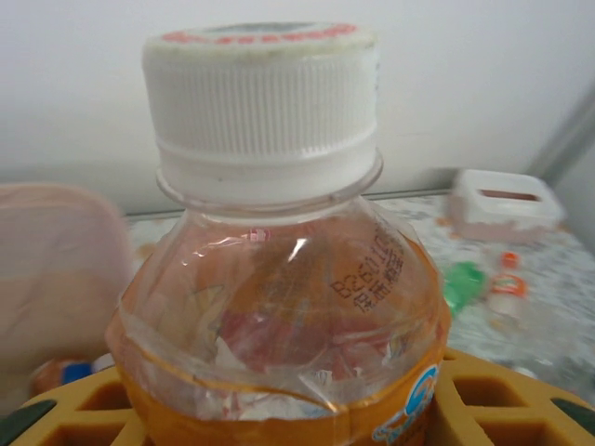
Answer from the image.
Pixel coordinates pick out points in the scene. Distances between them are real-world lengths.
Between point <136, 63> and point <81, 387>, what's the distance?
52.4 cm

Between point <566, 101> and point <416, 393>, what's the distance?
97.9 cm

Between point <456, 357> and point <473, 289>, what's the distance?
58.3 cm

